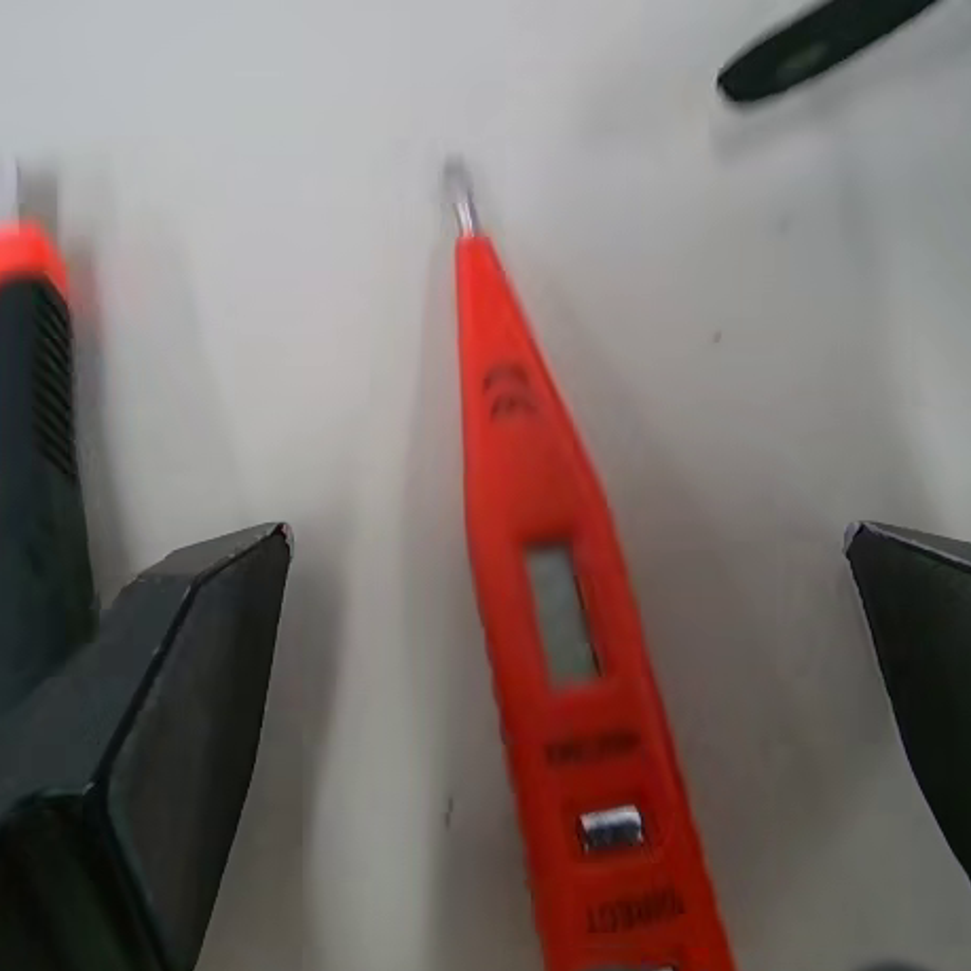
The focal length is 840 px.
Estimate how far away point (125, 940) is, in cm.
6.3
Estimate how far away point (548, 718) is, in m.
0.086
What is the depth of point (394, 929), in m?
0.090
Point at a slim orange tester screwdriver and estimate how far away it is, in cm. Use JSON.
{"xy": [620, 889], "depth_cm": 8.0}
